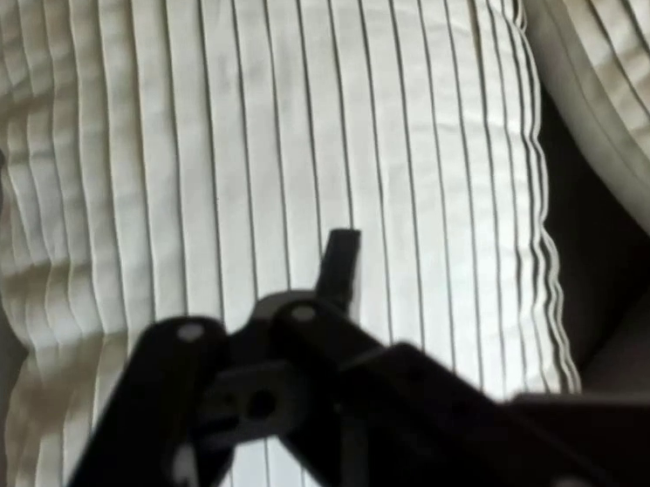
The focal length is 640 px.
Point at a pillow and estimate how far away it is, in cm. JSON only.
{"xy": [246, 50], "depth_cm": 26.6}
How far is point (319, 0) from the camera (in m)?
0.273
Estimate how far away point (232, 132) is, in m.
0.266
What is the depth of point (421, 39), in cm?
28.6
